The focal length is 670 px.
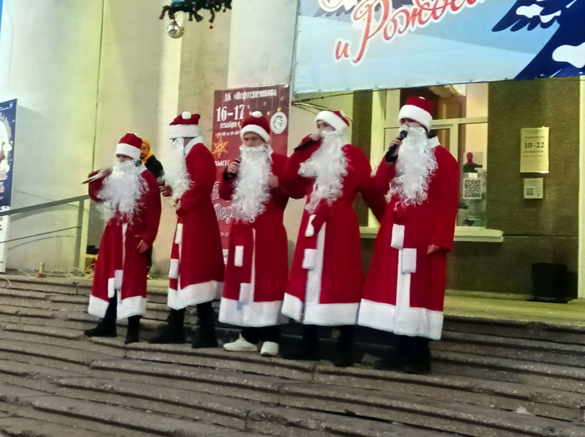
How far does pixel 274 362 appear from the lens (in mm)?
4520

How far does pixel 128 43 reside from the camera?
977 centimetres

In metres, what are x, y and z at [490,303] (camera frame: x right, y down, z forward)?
(1.89, 0.81, 6.36)

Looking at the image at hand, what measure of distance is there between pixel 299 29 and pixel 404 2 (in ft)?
3.45

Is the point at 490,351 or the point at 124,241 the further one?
the point at 124,241

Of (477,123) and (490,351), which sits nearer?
(490,351)

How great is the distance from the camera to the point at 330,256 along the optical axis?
4418 mm

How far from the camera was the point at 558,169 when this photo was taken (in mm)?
7176

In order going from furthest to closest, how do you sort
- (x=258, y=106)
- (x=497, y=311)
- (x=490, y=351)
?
(x=258, y=106)
(x=497, y=311)
(x=490, y=351)

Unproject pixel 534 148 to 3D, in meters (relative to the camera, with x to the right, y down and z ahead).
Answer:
(2.63, -0.76, 7.25)

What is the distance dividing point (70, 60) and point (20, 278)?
337 cm

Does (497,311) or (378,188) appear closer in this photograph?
(378,188)

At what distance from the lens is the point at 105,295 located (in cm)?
552

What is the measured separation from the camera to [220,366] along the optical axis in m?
4.67

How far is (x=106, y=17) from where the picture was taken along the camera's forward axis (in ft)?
32.6

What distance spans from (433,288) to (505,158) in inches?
151

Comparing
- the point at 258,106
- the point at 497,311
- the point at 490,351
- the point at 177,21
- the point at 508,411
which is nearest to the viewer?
the point at 508,411

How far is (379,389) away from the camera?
4070 millimetres

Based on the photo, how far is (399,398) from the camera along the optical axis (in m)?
3.85

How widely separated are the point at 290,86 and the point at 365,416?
353 cm

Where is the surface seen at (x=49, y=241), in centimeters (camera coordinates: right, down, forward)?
(-331, 31, 905)

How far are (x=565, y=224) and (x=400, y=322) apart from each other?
3.87 meters

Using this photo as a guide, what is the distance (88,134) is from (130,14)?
6.19ft
